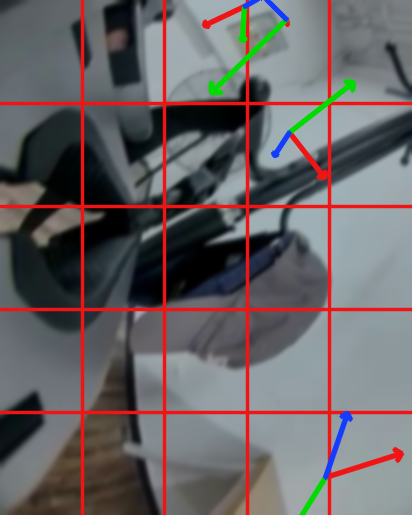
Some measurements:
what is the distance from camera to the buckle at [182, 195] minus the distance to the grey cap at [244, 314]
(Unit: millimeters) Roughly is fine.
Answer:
-90 millimeters.
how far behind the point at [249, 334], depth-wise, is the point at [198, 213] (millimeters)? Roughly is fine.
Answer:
39 millimeters.
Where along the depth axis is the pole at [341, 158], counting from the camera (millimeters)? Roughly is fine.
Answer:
145 millimeters.
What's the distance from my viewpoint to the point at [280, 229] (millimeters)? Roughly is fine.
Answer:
202 millimeters.
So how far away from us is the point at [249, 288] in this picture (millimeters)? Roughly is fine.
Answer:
193 millimeters.
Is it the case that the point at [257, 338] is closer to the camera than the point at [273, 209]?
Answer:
Yes.
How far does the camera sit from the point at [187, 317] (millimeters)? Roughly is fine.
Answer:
200 millimeters.
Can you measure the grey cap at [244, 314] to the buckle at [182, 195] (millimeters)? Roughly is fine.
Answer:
148 millimeters.
